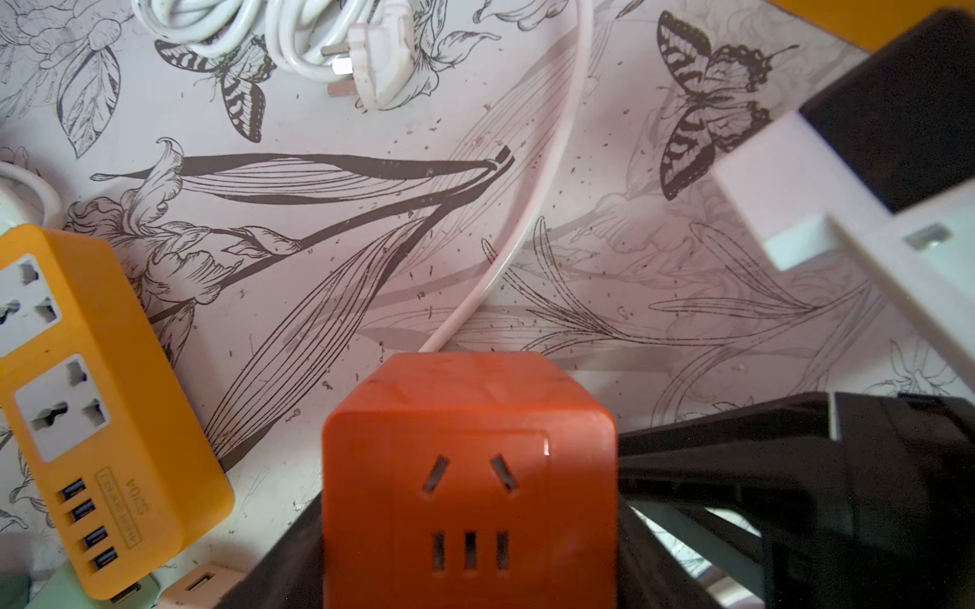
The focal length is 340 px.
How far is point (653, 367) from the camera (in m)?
0.158
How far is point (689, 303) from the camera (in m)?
0.159
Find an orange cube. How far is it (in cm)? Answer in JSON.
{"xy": [470, 475], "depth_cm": 6.6}
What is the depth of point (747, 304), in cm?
15.7
